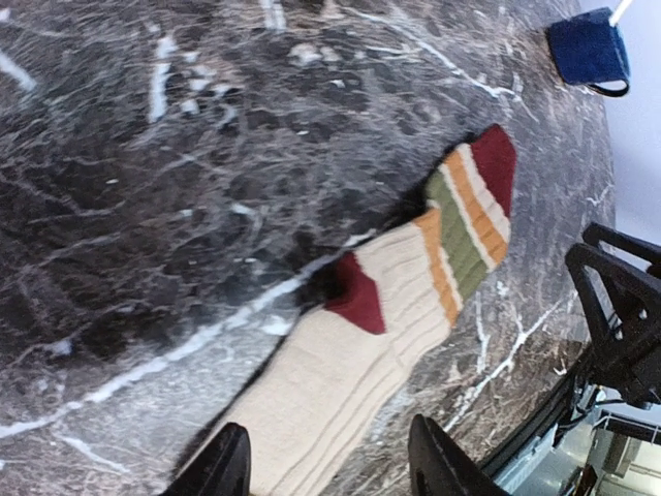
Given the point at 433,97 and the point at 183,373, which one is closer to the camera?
the point at 183,373

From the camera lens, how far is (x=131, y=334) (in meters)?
0.12

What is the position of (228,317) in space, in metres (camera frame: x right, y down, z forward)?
(-0.040, 0.029, 0.145)

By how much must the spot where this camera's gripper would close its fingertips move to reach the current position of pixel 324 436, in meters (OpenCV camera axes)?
(-0.001, 0.048, 0.084)

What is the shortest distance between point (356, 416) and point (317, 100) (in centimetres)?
16.9

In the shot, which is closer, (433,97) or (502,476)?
(433,97)

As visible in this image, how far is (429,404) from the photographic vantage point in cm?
22.1

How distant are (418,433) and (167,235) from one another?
0.11 metres

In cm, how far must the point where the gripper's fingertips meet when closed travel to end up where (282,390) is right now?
7.2

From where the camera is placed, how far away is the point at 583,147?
14.44 inches

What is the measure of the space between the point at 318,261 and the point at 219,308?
5.1 centimetres

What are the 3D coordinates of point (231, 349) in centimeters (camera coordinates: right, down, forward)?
(-3.9, 4.3, 14.7)

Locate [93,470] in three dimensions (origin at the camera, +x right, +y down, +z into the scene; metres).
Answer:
(-0.101, 0.098, 0.113)

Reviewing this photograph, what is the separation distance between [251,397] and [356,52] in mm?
183

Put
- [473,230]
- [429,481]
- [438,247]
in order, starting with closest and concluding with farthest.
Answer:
[429,481] → [438,247] → [473,230]

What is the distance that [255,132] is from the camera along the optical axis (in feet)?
0.48

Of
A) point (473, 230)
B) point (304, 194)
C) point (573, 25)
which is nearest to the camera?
point (304, 194)

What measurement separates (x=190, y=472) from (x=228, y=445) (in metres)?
0.02

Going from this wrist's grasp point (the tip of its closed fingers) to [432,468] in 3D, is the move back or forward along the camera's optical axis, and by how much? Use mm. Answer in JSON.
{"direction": "back", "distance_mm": 18}

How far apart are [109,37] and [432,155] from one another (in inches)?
7.20

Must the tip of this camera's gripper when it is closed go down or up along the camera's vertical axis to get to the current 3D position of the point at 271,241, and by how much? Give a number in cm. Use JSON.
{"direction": "up", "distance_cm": 5.8}

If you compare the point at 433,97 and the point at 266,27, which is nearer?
the point at 266,27

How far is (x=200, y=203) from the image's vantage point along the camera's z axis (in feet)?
0.45

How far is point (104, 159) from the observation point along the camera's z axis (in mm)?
114

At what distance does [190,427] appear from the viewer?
138 mm

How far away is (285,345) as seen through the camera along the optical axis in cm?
16.0

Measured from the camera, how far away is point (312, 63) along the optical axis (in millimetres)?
158
